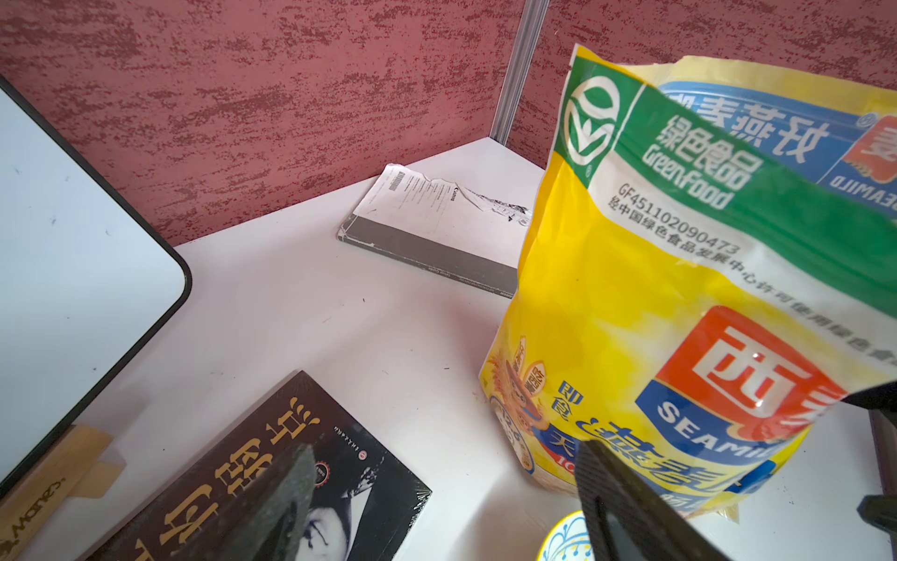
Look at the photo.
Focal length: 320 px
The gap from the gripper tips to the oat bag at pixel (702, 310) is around 4.2 in.
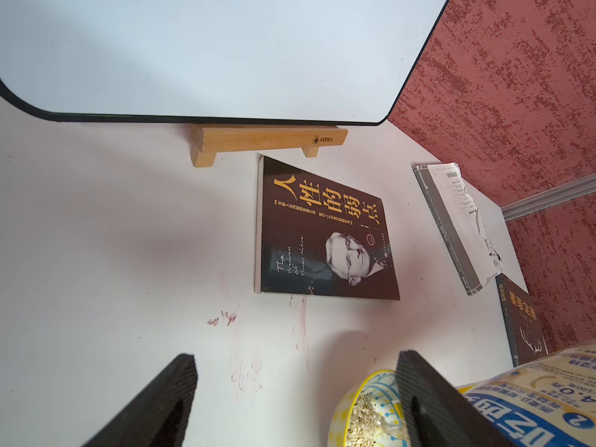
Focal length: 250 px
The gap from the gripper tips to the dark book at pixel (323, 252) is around 7.9 in.
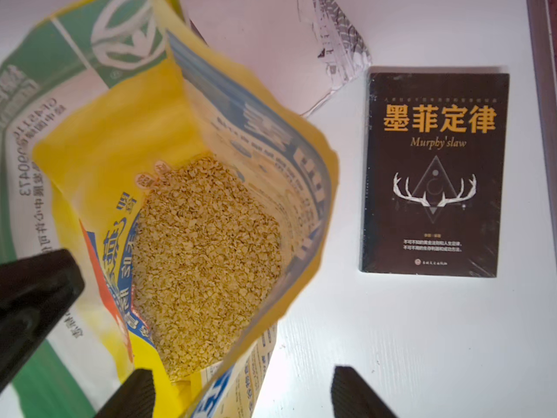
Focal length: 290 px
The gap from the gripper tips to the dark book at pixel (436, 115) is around 13.8 in.
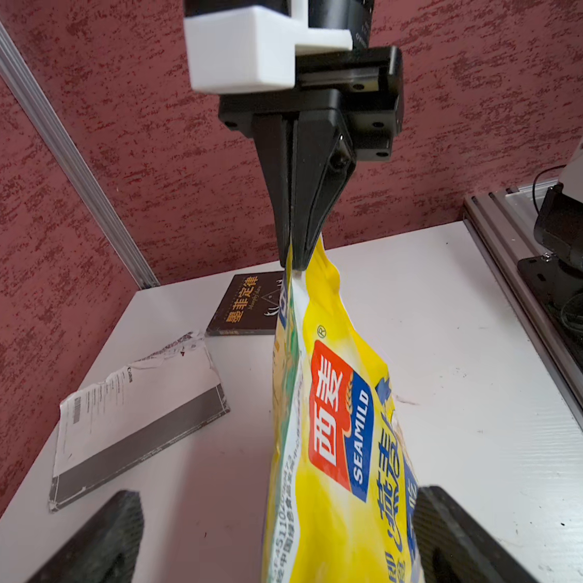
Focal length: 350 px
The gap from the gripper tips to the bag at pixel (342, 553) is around 3.6 in.
